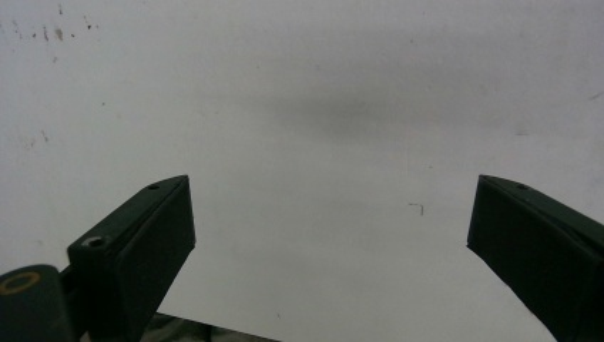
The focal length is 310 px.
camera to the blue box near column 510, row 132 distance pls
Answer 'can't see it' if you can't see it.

can't see it

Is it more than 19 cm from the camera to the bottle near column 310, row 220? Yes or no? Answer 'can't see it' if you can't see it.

can't see it

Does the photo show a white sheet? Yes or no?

Yes.

